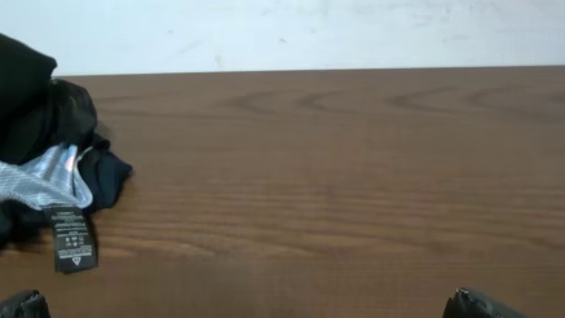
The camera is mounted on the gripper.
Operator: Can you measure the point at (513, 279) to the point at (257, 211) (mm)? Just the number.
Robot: 193
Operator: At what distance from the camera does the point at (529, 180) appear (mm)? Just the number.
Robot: 399
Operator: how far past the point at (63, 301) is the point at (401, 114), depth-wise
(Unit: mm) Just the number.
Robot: 229
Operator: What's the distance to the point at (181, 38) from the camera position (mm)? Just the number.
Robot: 574
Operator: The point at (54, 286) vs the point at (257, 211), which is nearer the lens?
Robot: point at (54, 286)
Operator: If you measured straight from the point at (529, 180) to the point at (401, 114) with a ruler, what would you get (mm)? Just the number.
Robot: 152
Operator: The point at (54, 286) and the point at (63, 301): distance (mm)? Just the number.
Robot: 17
